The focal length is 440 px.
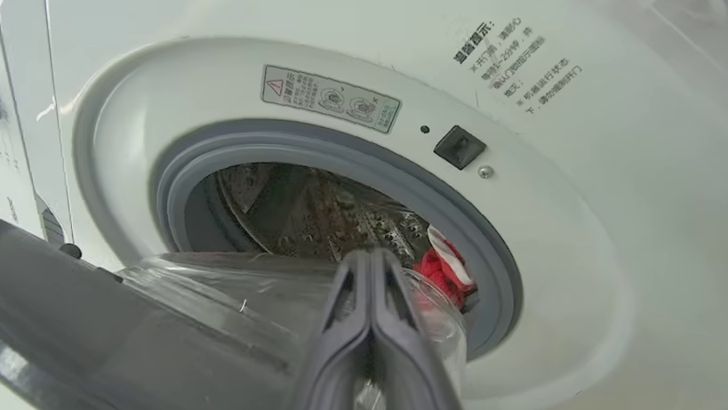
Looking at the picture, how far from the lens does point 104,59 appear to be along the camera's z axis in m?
0.26

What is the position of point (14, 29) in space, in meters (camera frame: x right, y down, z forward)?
(-0.249, -0.125, 0.289)

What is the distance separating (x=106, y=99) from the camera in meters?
0.30

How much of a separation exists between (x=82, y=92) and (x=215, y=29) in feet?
0.50

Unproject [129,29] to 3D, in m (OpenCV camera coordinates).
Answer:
(-0.134, -0.100, 0.236)

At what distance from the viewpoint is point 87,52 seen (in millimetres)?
267

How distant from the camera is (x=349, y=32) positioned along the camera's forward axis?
189 millimetres

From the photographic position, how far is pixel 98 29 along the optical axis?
24.7 cm

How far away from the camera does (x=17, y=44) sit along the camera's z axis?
0.30m

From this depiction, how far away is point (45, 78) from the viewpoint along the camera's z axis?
310 millimetres

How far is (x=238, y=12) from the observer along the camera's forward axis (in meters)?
0.20

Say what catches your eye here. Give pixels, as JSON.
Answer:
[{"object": "grey ring", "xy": [179, 175]}]
